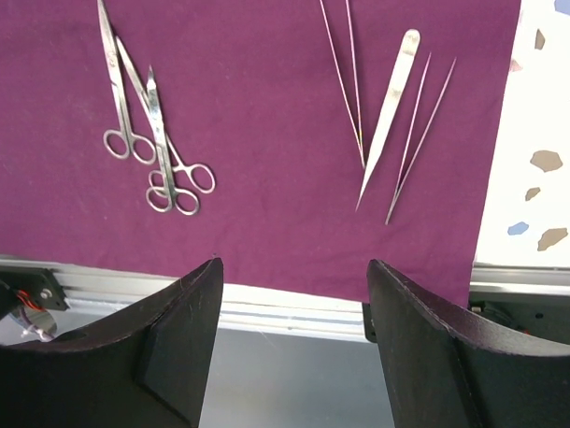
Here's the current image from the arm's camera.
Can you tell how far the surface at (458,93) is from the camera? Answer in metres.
0.240m
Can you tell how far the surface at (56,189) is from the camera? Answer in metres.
0.403m
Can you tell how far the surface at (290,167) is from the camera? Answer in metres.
0.306m
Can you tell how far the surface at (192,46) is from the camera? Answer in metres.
0.276m
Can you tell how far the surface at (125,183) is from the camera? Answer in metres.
0.368m
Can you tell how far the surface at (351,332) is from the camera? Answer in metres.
0.385m
